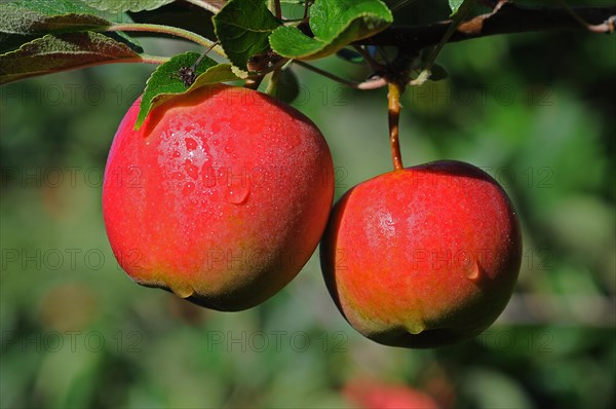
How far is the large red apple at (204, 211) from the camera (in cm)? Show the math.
Edges: (102, 198), (333, 198)
True size ≈ 7.0 cm
Size in the image = 333 − 102 = 231 px
Focal length ≈ 3770 px
Depth = focal length × true size ÷ size in the image = 3770 × 7.0 ÷ 231 = 114.2 cm
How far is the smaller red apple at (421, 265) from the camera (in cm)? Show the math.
Edges: (320, 253), (522, 253)
True size ≈ 6.2 cm
Size in the image = 522 − 320 = 202 px
Depth = focal length × true size ÷ size in the image = 3770 × 6.2 ÷ 202 = 115.7 cm
